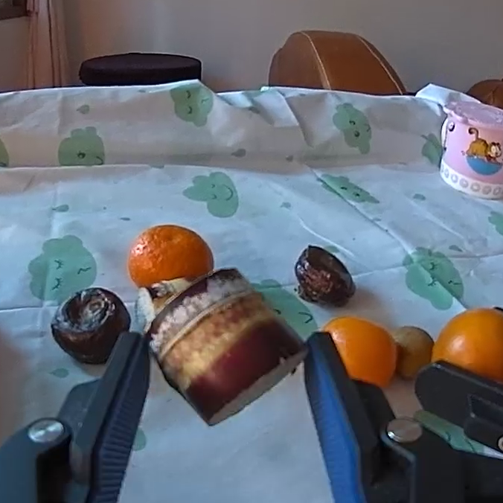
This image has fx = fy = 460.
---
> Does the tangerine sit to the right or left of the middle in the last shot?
Left
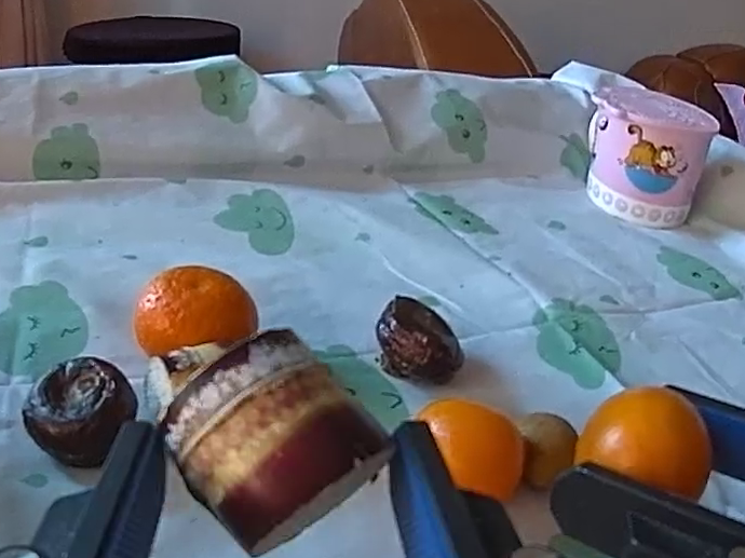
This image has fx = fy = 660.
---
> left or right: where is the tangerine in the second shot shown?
Left
